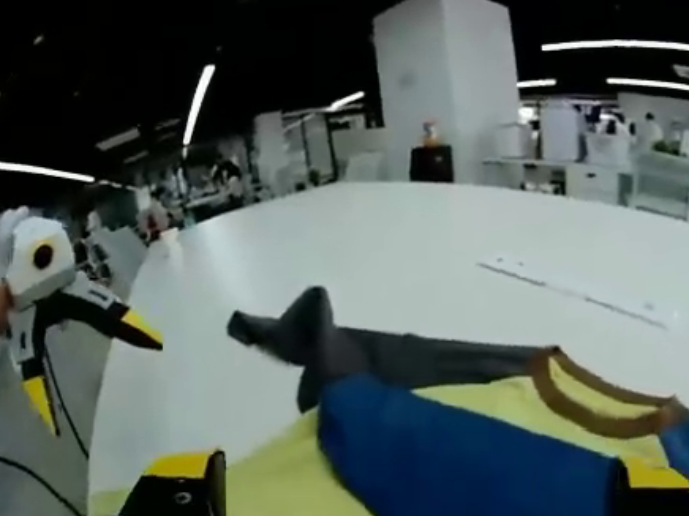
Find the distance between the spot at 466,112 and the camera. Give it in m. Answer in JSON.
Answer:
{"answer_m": 2.747}
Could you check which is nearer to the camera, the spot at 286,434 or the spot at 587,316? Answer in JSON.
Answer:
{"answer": "spot at 286,434"}
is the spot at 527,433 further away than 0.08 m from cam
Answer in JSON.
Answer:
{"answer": true}
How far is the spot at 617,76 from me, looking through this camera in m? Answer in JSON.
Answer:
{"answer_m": 3.587}
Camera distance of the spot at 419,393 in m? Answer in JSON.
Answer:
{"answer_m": 0.232}
